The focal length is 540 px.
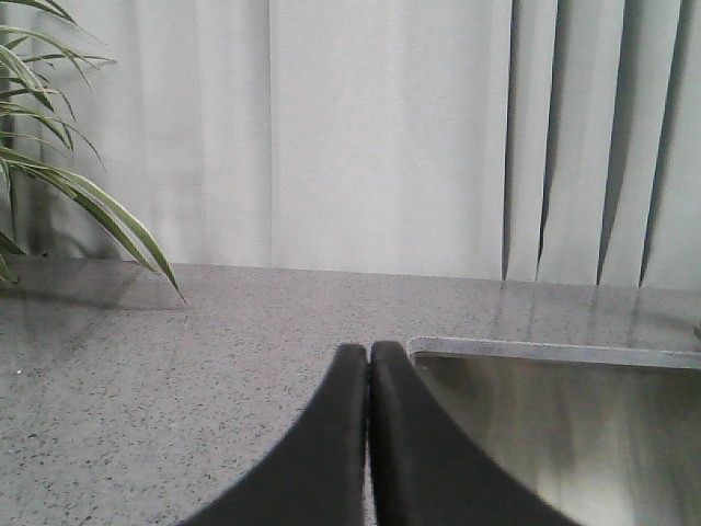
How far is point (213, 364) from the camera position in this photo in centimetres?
41.3

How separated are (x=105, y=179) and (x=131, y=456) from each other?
0.41 m

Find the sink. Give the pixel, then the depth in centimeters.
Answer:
(548,351), 46.9 centimeters

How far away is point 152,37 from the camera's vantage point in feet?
1.91

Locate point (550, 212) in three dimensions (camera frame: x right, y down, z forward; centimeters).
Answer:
(23.9, -3.1, 59.6)

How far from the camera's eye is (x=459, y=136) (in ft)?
1.90

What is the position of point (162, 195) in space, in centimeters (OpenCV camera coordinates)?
(-19.9, -5.1, 62.4)

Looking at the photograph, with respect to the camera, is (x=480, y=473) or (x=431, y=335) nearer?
(x=480, y=473)

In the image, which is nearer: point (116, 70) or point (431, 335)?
point (431, 335)

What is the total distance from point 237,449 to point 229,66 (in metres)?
0.40

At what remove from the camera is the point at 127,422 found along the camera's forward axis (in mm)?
338

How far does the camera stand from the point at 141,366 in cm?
40.6

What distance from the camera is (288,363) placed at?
0.42 meters

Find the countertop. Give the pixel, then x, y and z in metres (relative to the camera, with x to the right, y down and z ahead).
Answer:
(165,374), at (-0.124, 0.099, 0.397)

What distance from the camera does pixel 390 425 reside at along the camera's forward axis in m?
0.08

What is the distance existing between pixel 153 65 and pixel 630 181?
1.728 feet

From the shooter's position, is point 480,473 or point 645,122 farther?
point 645,122

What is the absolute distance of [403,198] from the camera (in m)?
0.60

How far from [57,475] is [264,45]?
1.423 feet
